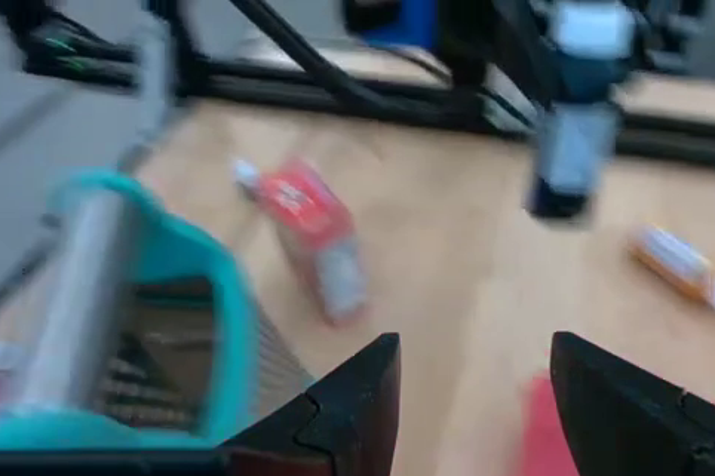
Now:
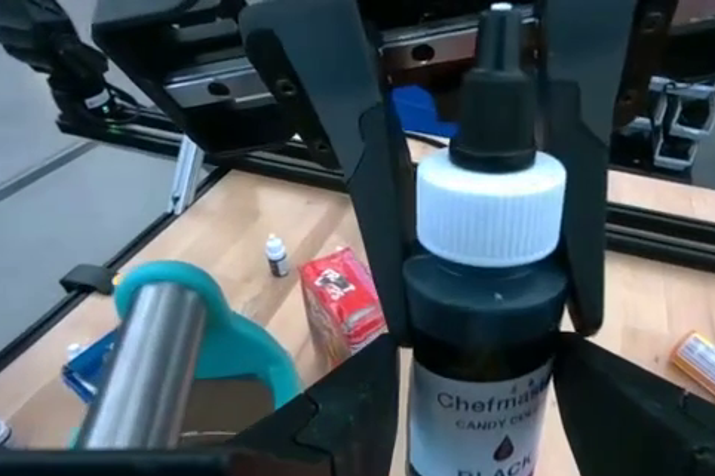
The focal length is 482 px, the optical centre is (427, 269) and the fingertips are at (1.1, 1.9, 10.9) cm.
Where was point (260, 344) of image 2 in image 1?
[199, 243]
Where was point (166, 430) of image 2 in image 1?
[111, 334]
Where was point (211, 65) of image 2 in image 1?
out of view
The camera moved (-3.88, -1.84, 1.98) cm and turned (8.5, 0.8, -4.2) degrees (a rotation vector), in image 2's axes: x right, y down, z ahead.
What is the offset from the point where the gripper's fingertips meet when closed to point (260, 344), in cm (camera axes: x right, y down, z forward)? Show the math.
Same point in image 1: (199, 243)
Lens distortion: small
Without the rotation = (199, 243) rotated by (-8.5, -0.8, 4.2) degrees = (191, 298)
Shift in x = 191 - 260 = -69 px
Pixels from centre = 191 - 427 = -236 px
Depth = (focal length × move right - pixels from centre × move ahead) / shift = (482 × (-3.88) - (-236) × 1.98) / (-69) = (-1870.16 - (-467.28)) / (-69) = -1402.88 / (-69) = 20.3 cm
Right of the camera = (x - centre x) × depth / focal length = (260 - 427) × 20.3 / 482 = -7.0 cm
Down from the camera = (y - centre y) × depth / focal length = (344 - 269) × 20.3 / 482 = 3.2 cm
From the fingertips = (right, down, depth) - fingertips = (-7.0, 3.2, 20.3) - (1.1, 1.9, 10.9) = (-8.1, 1.3, 9.4) cm
Would the fingertips close on that exact spot? no
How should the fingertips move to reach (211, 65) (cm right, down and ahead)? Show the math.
Same point in image 1: out of view, so can't triangulate
Depth ≈ 12.8 cm
Right of the camera = (x - centre x) × depth / focal length = (211 - 427) × 12.8 / 482 = -5.7 cm
Down from the camera = (y - centre y) × depth / focal length = (65 - 269) × 12.8 / 482 = -5.4 cm
From the fingertips = (right, down, depth) - fingertips = (-5.7, -5.4, 12.8) - (1.1, 1.9, 10.9) = (-6.8, -7.3, 1.9) cm
Would the fingertips close on that exact spot? no
